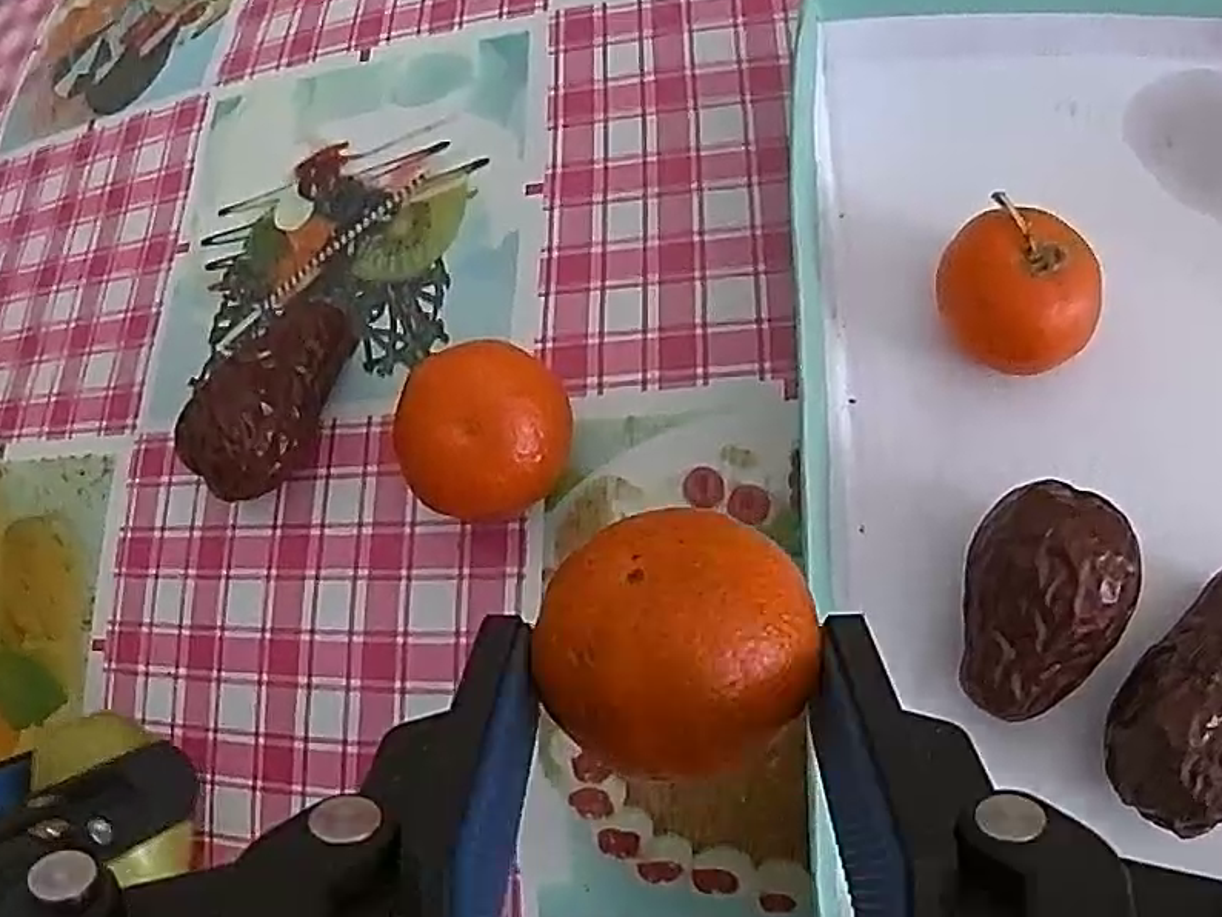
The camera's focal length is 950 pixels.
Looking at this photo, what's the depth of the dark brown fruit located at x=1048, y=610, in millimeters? 154 mm.
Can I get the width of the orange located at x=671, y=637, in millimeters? 33 mm.
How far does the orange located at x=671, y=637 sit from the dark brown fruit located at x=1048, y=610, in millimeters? 87 mm.
